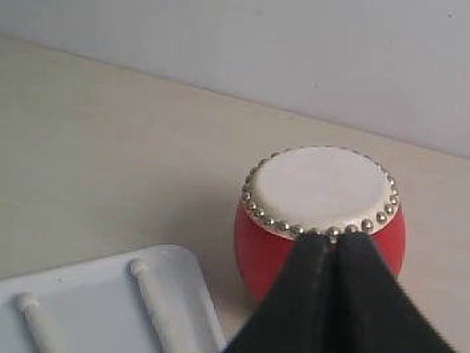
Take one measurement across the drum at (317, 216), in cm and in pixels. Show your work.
True span ≈ 13.0 cm
Endpoints: (234, 232), (398, 201)
Apparent span = sqrt((398 - 234)^2 + (232 - 201)^2) = 167 px
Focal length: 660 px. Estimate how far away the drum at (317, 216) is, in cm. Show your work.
Distance from the camera = focal length * true span / apparent span = 660 * 13.0 / 167 = 51.4 cm
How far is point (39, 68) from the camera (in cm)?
89.3
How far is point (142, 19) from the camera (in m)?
0.895
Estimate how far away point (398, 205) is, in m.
0.517
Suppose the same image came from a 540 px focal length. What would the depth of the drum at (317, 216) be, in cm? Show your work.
Distance from the camera = focal length * true span / apparent span = 540 * 13.0 / 167 = 42.0 cm
